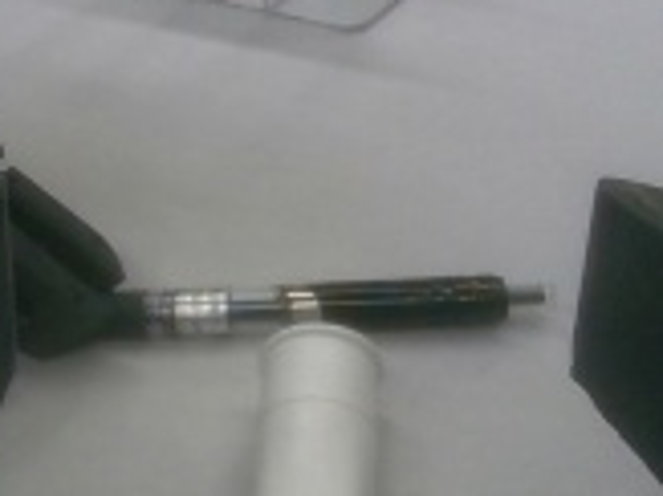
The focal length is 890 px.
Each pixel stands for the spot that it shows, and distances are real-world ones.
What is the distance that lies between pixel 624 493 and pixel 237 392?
8.3cm

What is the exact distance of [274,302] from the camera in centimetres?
22.2

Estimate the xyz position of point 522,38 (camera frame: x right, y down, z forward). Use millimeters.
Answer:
(67, -76, 324)

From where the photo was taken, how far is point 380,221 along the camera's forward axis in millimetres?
253

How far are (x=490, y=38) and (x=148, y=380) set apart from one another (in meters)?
0.18

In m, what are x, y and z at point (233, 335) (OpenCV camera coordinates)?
(-0.025, 0.022, 0.223)

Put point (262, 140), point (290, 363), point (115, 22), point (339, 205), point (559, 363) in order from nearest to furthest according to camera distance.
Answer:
point (290, 363) < point (559, 363) < point (339, 205) < point (262, 140) < point (115, 22)

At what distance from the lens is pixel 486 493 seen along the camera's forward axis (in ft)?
0.62

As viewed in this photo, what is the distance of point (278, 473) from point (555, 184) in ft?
0.44

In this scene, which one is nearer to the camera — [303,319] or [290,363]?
[290,363]

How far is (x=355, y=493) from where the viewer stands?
0.16 meters

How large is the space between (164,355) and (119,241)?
0.05m

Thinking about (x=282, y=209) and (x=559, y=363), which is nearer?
(x=559, y=363)

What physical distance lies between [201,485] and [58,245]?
0.217ft

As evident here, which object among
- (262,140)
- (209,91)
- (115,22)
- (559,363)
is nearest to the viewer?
(559,363)

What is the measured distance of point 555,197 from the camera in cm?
25.6

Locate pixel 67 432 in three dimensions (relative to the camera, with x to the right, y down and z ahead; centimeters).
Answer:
(-6.2, 4.3, 20.3)

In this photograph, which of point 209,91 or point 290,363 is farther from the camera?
point 209,91

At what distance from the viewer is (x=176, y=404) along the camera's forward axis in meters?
0.21

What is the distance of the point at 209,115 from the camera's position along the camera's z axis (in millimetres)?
299

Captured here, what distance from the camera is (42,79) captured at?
326 millimetres

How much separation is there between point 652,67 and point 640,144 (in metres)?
0.04

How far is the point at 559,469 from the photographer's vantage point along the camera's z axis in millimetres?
191
